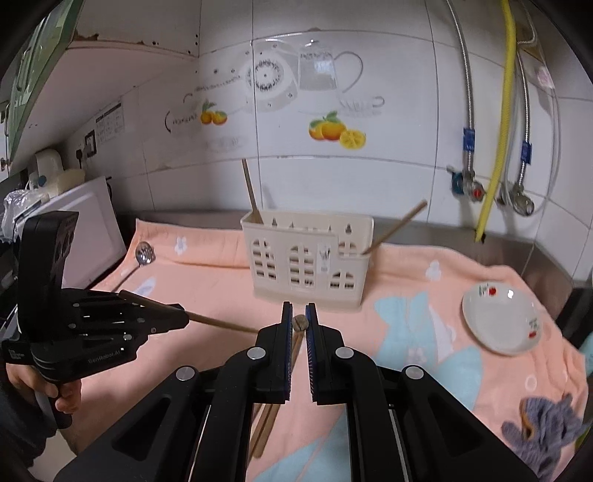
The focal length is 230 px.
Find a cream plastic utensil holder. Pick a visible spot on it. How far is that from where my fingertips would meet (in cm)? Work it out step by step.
Where the fingertips would meet: pixel (297, 315), depth ≈ 12.9 cm
Cream plastic utensil holder: pixel (303, 256), depth ≈ 32.4 cm
Ahead = object depth − fingertip depth = 32.4 − 12.9 = 19.5 cm
Right of the fingertips ≈ 1.0 cm
Down from the fingertips ≈ -3.0 cm
Total distance = √(ahead² + right² + down²) = √(19.5² + 1.0² + (-3.0)²) = 19.8 cm
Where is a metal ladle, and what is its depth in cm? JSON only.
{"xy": [145, 253], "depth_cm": 50.2}
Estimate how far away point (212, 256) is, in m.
0.475
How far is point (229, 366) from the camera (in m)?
0.069
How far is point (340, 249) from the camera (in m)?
0.367
